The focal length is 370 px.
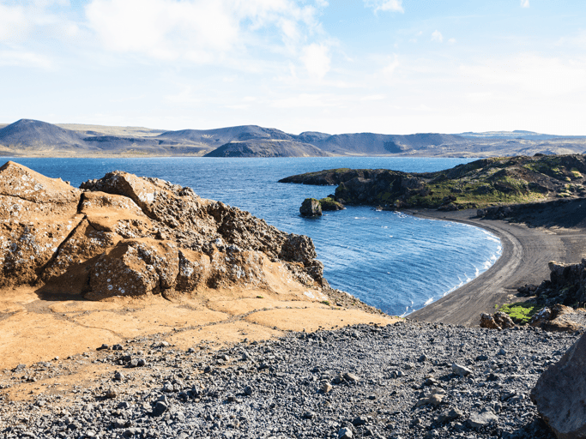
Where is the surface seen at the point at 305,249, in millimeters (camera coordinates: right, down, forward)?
(1273, 3140, 39262)

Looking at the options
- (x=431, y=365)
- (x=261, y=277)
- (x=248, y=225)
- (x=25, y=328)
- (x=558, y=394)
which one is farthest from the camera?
(x=248, y=225)

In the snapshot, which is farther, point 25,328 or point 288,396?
point 25,328

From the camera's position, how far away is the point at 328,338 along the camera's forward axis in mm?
20025

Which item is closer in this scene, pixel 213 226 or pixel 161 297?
pixel 161 297

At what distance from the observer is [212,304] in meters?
25.4

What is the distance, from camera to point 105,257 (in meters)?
24.3

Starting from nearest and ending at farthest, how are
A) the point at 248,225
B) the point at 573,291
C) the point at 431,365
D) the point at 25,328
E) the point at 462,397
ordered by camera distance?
the point at 462,397 < the point at 431,365 < the point at 25,328 < the point at 248,225 < the point at 573,291

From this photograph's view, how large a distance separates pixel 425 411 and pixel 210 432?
6.64 metres

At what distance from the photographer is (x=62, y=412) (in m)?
11.8

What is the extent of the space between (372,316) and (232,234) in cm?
1473

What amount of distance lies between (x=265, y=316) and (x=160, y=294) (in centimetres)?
732

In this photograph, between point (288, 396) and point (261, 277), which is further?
point (261, 277)

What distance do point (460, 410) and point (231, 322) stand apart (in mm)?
14544

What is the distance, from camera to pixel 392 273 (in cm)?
7119

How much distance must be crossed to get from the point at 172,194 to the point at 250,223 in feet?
25.6

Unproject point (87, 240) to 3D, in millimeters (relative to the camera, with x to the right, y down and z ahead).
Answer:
(-13854, 1430, 25387)

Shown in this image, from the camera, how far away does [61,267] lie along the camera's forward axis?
2414cm

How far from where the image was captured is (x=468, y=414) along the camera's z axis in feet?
35.7

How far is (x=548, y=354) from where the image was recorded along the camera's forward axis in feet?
52.2

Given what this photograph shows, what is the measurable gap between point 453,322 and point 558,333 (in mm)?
30000

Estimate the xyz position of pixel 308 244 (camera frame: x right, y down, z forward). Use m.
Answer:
(1.66, 2.72, 39.79)

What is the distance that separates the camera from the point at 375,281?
6615cm
